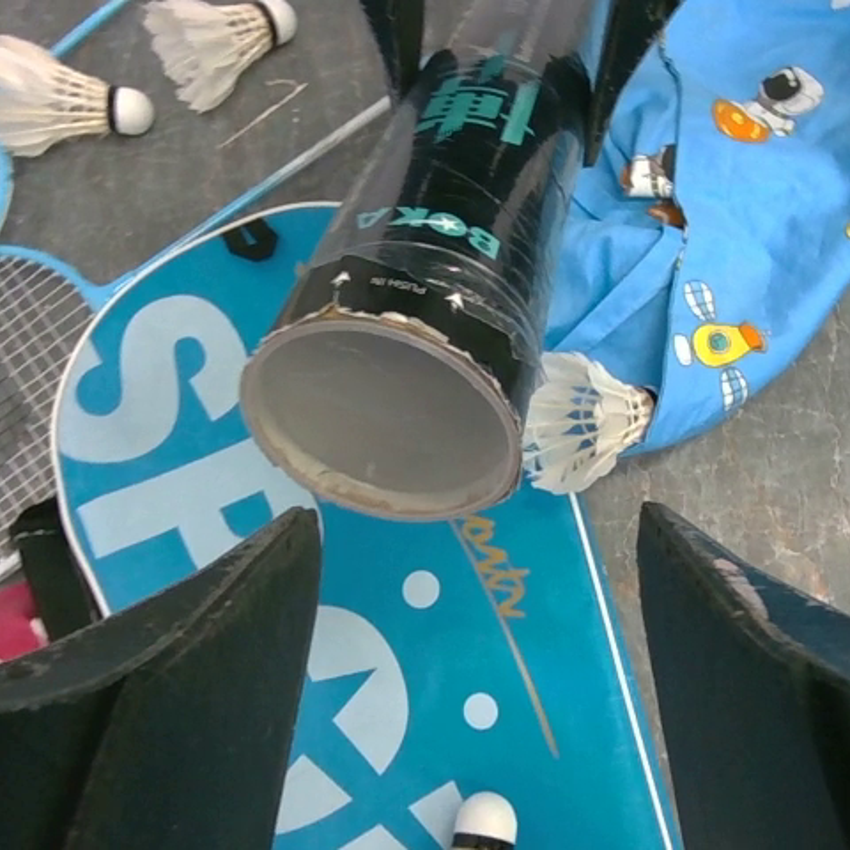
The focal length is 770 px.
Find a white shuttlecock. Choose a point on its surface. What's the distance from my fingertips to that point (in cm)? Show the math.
Where the fingertips would meet: at (476, 523), depth ≈ 14.9 cm
White shuttlecock: at (50, 105), depth ≈ 43.7 cm
Forward = object depth - fingertip depth = 43.7 - 14.9 = 28.8 cm
Right of the fingertips ≈ -24.9 cm
Down from the fingertips ≈ -20.4 cm
Total distance = √(forward² + right² + down²) = √(28.8² + (-24.9)² + (-20.4)²) = 43.2 cm
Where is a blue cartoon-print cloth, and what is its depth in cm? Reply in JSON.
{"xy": [780, 96], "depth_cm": 44.2}
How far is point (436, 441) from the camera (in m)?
0.182
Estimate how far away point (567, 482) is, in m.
0.348
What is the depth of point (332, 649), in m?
0.359
